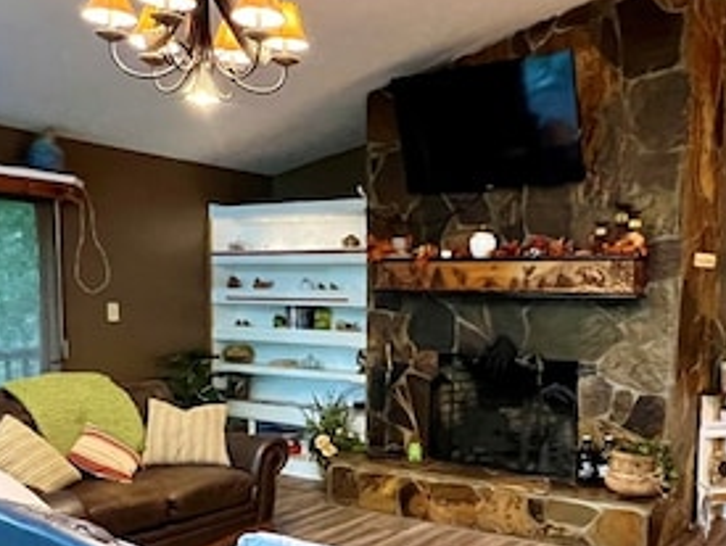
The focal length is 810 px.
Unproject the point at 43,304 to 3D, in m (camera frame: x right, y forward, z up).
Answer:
(-2.15, 5.81, -0.25)

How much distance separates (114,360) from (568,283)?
137 inches

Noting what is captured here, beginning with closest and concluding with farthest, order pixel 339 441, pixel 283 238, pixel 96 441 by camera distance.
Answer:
pixel 96 441, pixel 339 441, pixel 283 238

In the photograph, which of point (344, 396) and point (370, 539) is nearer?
point (370, 539)

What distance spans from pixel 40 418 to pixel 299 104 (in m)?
2.78

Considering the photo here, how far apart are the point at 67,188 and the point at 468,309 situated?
2825mm

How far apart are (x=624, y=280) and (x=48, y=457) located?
10.3 ft

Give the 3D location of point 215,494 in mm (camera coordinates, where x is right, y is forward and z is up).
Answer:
(-744, 4111, -1146)

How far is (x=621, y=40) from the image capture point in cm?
475

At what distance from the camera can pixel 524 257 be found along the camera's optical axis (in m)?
4.90

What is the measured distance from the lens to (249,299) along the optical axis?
686cm

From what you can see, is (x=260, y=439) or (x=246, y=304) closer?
(x=260, y=439)

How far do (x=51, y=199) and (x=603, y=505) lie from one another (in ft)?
13.5

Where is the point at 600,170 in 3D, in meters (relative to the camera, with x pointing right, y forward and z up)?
(1.44, 4.82, 0.60)

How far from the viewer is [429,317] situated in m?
5.49

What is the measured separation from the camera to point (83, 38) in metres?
4.68

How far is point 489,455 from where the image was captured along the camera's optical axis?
533 cm

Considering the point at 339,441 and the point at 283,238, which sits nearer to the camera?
the point at 339,441

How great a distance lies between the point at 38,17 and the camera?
4414 millimetres

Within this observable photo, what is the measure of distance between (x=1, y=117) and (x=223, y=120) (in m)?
1.37

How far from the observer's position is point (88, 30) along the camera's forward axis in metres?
4.63

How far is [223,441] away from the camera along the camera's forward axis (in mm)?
4509

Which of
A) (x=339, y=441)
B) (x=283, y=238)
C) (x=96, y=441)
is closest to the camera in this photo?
(x=96, y=441)
